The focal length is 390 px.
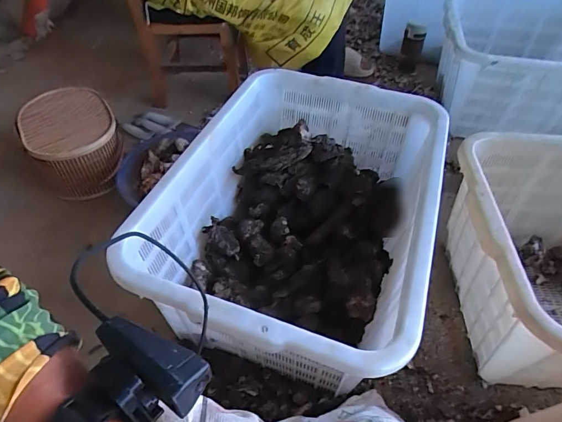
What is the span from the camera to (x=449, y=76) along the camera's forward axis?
1.171m

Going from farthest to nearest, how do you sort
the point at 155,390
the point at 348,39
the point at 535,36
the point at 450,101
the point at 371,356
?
1. the point at 348,39
2. the point at 535,36
3. the point at 450,101
4. the point at 371,356
5. the point at 155,390

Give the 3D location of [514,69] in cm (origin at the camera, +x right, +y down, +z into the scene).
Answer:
(60.1, -36.4, 101.0)

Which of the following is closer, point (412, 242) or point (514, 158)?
point (412, 242)

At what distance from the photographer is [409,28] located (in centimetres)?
134.9

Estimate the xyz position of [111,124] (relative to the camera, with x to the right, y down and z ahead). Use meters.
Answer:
(-0.425, -0.218, 0.983)

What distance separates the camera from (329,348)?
1.567 feet

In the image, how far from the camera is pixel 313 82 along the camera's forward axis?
2.930 ft

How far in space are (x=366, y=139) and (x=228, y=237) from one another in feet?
1.407

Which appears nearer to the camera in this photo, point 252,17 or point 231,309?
point 231,309

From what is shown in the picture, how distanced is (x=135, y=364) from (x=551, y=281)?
36.91 inches

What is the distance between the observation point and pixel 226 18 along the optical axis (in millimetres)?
984

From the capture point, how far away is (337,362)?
477 mm

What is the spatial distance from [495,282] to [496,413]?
0.230m

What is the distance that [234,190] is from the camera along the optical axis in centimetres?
89.0

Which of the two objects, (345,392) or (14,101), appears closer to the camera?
(345,392)

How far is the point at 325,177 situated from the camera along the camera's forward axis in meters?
0.837

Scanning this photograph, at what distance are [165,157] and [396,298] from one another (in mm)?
695

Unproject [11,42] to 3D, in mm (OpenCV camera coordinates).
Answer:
(-962, -602, 1399)

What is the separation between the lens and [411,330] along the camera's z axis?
1.622 feet

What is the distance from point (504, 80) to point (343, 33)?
66.3 centimetres

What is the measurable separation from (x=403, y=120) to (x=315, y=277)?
41.4cm

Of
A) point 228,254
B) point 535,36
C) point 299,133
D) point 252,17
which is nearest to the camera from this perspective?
point 228,254
